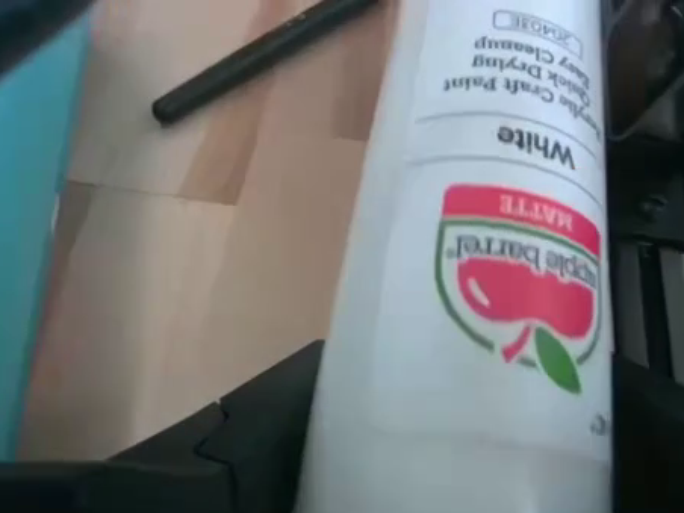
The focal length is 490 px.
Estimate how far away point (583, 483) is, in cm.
6.7
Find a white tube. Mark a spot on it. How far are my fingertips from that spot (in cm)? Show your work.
Where the fingertips would meet: at (451, 362), depth ≈ 11.0 cm
White tube: at (457, 454), depth ≈ 6.4 cm
Forward = object depth − fingertip depth = 6.4 − 11.0 = -4.6 cm
Right of the fingertips ≈ -0.3 cm
Down from the fingertips ≈ 0.4 cm
Total distance = √(forward² + right² + down²) = √((-4.6)² + (-0.3)² + 0.4²) = 4.6 cm
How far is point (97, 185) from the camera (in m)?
0.118
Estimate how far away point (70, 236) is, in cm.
11.2
